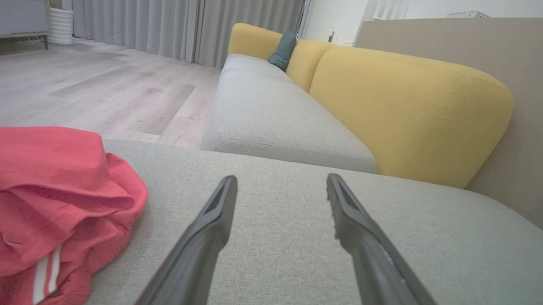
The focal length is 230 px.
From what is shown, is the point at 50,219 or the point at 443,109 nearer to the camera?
the point at 50,219

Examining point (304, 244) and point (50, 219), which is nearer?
point (50, 219)

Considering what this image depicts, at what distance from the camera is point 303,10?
3.385 metres

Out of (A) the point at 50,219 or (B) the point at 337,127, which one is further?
(B) the point at 337,127

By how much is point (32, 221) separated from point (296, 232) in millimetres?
246

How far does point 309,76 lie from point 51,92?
1.674 metres

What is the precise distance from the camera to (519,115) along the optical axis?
2.141ft

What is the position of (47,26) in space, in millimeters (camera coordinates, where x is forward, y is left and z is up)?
(2202, 2186, 1235)

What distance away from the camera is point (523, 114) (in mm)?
641

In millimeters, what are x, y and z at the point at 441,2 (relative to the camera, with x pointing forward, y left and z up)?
(1343, -1050, 934)

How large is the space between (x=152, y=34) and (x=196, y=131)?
2.714m

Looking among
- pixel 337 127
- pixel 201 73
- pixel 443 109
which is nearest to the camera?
pixel 443 109

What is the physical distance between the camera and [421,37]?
1.113 m

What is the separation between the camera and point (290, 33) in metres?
2.362

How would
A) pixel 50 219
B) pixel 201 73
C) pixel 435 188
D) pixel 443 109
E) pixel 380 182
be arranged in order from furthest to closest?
pixel 201 73 > pixel 443 109 > pixel 435 188 > pixel 380 182 > pixel 50 219

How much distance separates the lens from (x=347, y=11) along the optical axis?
199.6 cm

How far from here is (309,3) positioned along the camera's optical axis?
10.367 ft

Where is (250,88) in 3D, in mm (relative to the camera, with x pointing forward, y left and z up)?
(1061, 97, 293)

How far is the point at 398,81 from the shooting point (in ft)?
2.587

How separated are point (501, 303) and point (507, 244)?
186 millimetres

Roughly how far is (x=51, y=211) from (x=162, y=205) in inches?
5.18

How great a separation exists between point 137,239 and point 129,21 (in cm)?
391.5

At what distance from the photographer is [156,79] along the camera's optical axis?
219.9 cm
